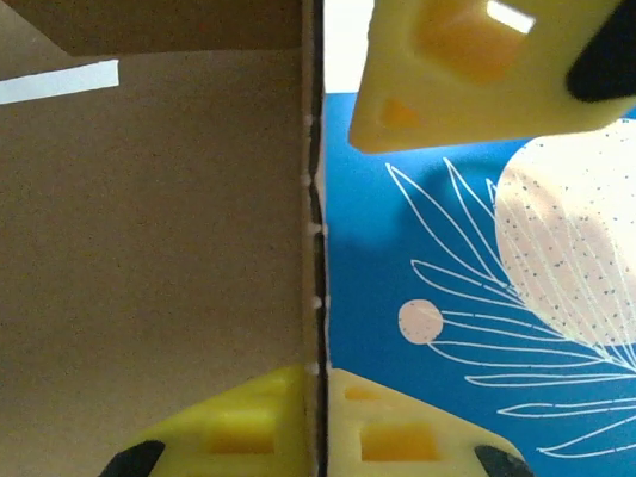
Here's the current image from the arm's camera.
[request] Tell me how far into the scene pixel [615, 330] sits, measured from the camera.
1) 86 centimeters
2) 23 centimeters
3) 35 centimeters
4) 55 centimeters
[reply] 3
[request] I need to know if pixel [633, 392] is closer than 21 centimeters to the camera.
1) No
2) Yes
[reply] 1
[request] Pixel [566, 109] — depth?
1) 3 centimeters
2) 4 centimeters
3) 1 centimeter
4) 8 centimeters
[reply] 2
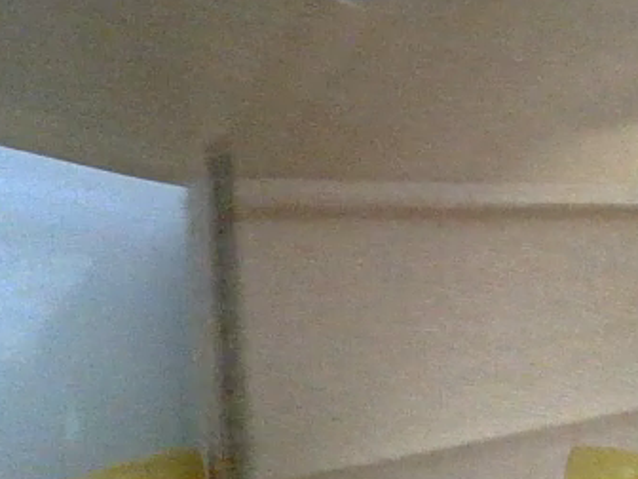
[request] Tell me how far into the scene the box @ [523, 306] sits, measured from the camera.
1) 10 centimeters
2) 16 centimeters
[reply] 2
[request] I need to know if pixel [40, 164] is closer than 6 centimeters to the camera.
1) No
2) Yes
[reply] 1
[request] Pixel [52, 365] — depth?
1) 24 centimeters
2) 45 centimeters
3) 13 centimeters
[reply] 3
